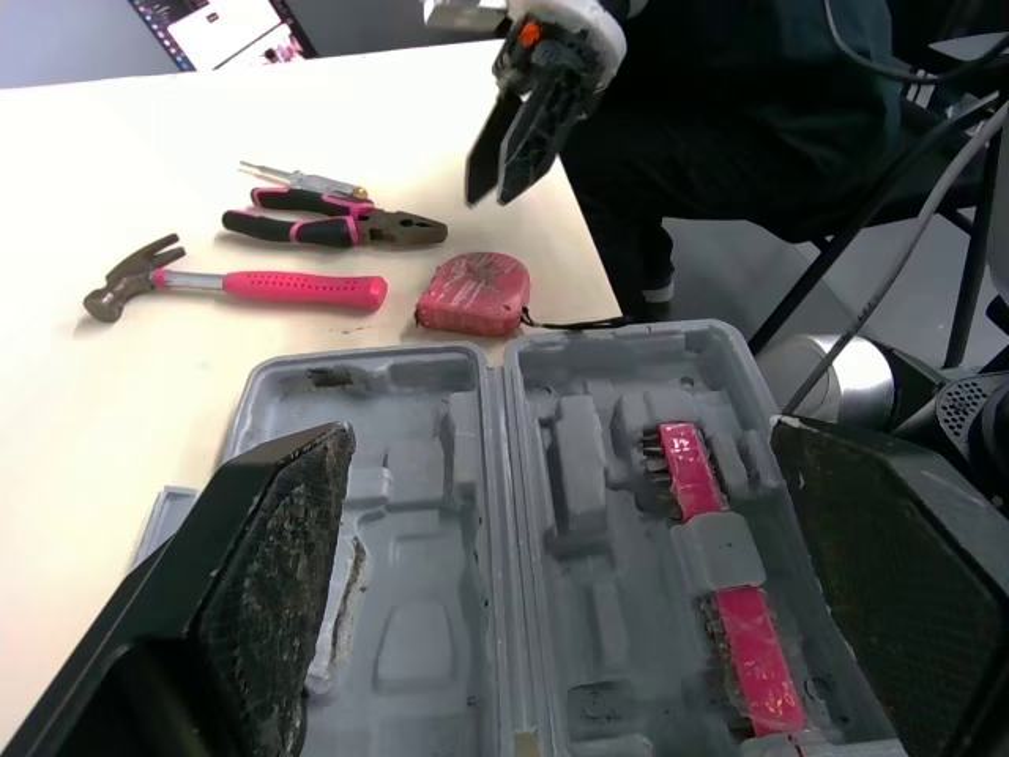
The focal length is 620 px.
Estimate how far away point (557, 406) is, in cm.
27.7
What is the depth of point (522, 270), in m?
0.352
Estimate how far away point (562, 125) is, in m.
0.315
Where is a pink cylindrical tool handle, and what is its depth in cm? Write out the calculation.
Position in the image: (363, 292)
Opposite edges: (222, 285), (385, 293)
Size in pixels = √((385 - 222)² + (293 - 285)²) = 163 px
Physical size ≈ 9.9 cm
Distance from the camera = focal length × physical size / size in pixels = 620 × 9.9 / 163 = 37.7 cm
